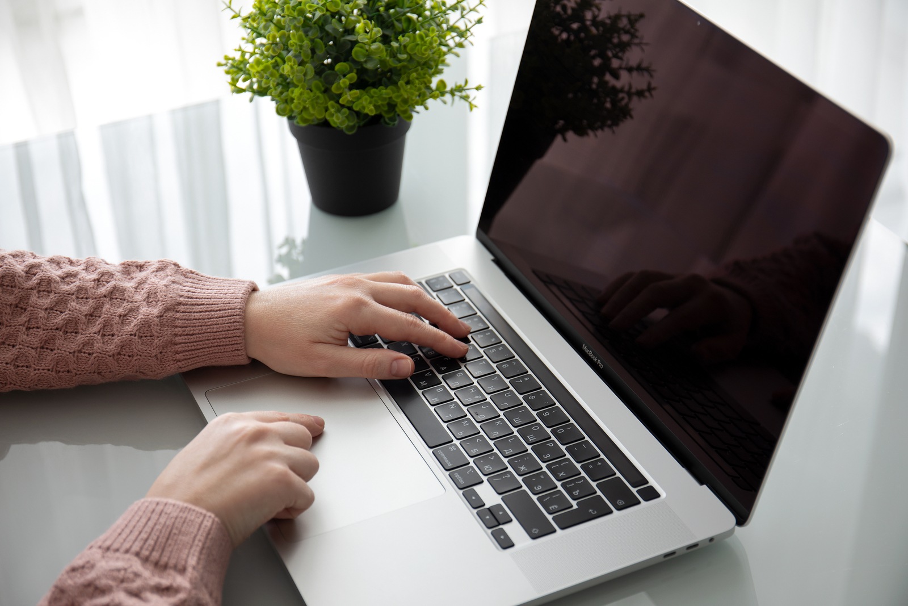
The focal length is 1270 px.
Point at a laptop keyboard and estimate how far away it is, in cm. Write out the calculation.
Position in the image: (511, 426)
Endpoints: (420, 284), (595, 519)
Apparent span = √((595 - 420)² + (519 - 284)²) = 293 px
Real span ≈ 20.6 cm
Depth = focal length · real span / apparent span = 1270 · 20.6 / 293 = 89.3 cm
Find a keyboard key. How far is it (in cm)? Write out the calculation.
Position in the image: (417, 413)
Endpoints: (391, 381), (443, 443)
Apparent span = √((443 - 391)² + (443 - 381)²) = 81 px
Real span ≈ 5.8 cm
Depth = focal length · real span / apparent span = 1270 · 5.8 / 81 = 90.9 cm
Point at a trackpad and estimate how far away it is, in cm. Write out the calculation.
Position in the image: (341, 449)
Endpoints: (249, 380), (412, 504)
Apparent span = √((412 - 249)² + (504 - 380)²) = 205 px
Real span ≈ 14.2 cm
Depth = focal length · real span / apparent span = 1270 · 14.2 / 205 = 88.0 cm
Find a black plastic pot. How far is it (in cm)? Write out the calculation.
Position in the image: (352, 166)
Endpoints: (302, 160), (399, 172)
Apparent span = √((399 - 302)² + (172 - 160)²) = 98 px
Real span ≈ 8.6 cm
Depth = focal length · real span / apparent span = 1270 · 8.6 / 98 = 111.4 cm
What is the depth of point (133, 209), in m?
1.141
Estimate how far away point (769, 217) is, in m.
0.806
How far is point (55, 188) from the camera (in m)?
1.158
